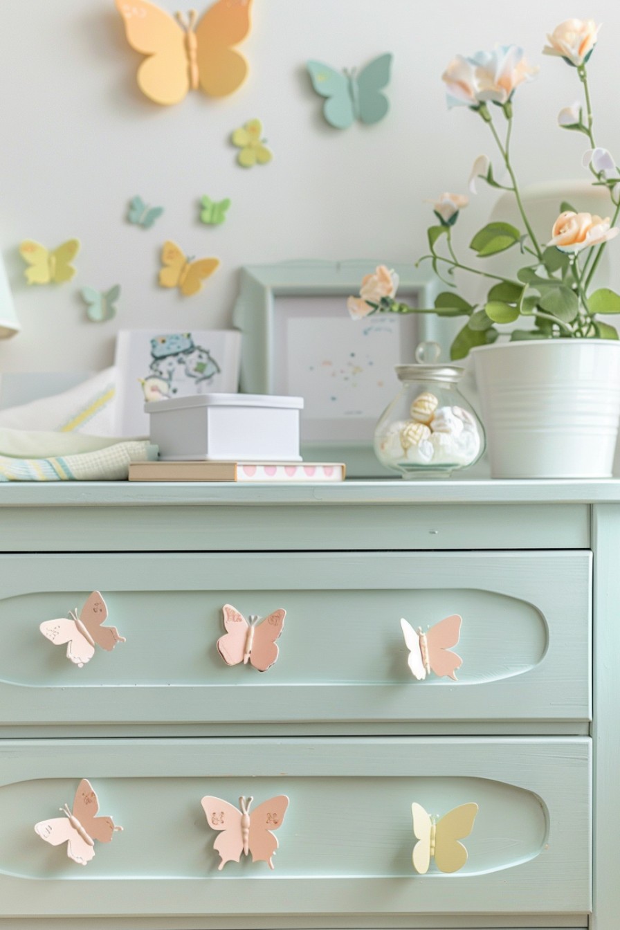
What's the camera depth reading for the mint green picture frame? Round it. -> ~134 centimetres
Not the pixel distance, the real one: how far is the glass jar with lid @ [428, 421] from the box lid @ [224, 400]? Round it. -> ~19 centimetres
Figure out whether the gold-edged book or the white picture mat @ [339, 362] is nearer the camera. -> The gold-edged book
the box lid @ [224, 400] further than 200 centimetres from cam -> No
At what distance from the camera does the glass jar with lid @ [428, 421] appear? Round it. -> ~113 centimetres
